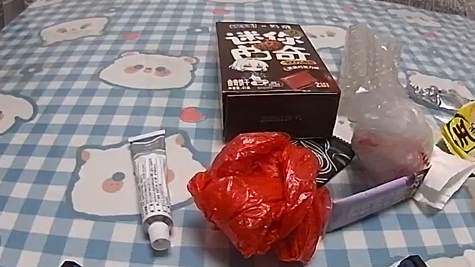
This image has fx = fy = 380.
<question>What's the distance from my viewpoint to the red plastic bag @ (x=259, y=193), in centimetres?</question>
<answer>20.0 cm</answer>
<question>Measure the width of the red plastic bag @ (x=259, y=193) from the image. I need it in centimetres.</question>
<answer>7.6 cm</answer>
